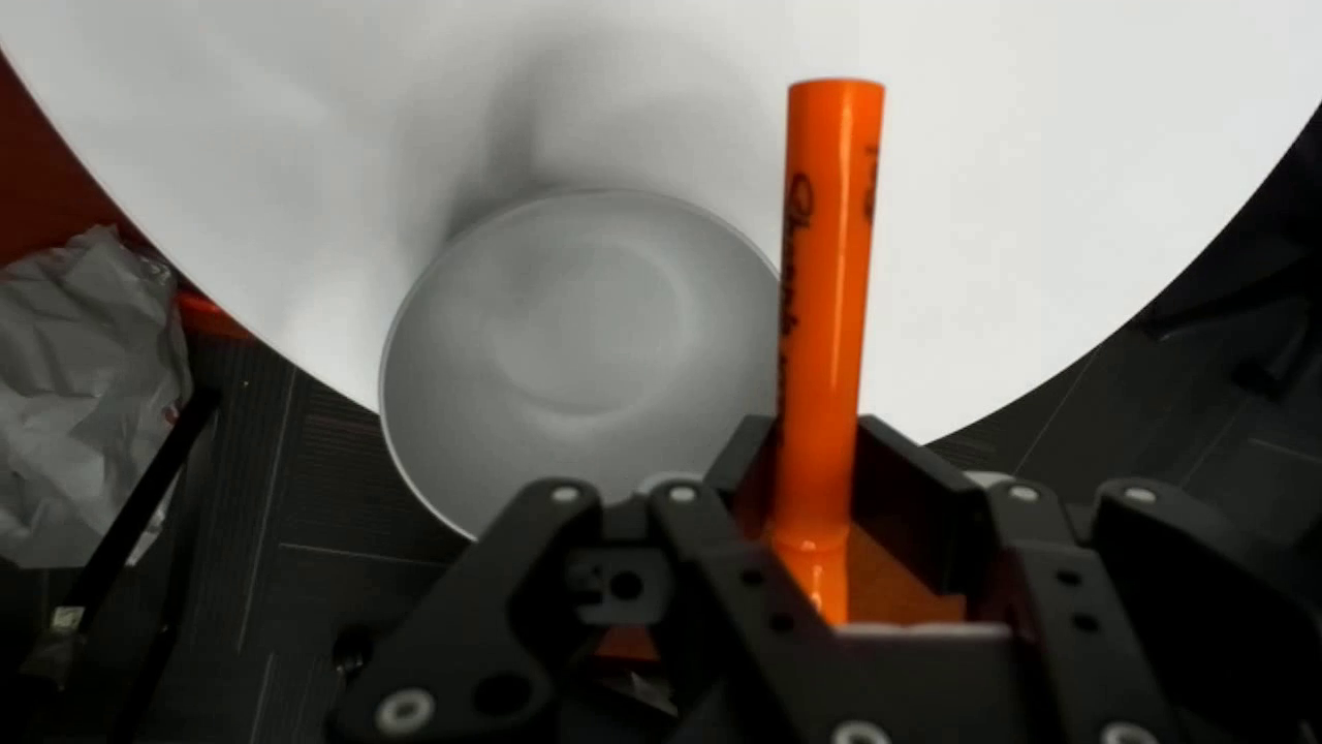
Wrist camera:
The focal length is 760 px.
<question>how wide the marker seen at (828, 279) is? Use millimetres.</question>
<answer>It measures about 16 millimetres.</answer>
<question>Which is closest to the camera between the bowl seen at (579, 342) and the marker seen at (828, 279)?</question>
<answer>The marker sits closer.</answer>
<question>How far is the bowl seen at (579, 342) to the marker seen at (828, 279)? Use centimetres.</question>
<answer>23.5 centimetres</answer>
